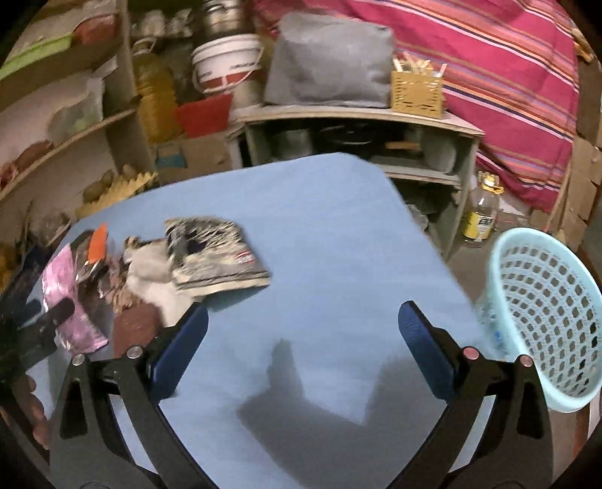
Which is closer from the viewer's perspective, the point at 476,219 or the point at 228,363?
the point at 228,363

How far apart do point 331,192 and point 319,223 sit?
0.252 ft

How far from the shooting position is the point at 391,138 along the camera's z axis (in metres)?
0.743

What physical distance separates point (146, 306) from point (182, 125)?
2.400 ft

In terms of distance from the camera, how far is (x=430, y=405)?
0.111 meters

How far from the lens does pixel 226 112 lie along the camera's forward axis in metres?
0.687

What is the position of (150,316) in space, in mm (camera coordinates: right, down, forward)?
(-128, 66, 161)

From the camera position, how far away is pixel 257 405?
129 millimetres

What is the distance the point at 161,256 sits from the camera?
191 millimetres

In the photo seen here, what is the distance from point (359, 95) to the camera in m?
0.618

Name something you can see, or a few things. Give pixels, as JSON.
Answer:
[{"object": "light blue basket", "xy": [545, 319]}]

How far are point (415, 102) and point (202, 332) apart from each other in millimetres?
726

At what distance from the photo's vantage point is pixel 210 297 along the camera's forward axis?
208 mm

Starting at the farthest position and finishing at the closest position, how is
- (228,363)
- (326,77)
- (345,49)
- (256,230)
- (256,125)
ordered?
1. (256,125)
2. (326,77)
3. (345,49)
4. (256,230)
5. (228,363)

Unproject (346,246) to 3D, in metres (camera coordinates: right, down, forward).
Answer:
(0.049, 0.007, 0.244)

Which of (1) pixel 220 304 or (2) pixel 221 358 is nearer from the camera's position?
(2) pixel 221 358

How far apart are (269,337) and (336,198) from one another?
0.213 m

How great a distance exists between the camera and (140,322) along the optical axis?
6.20 inches
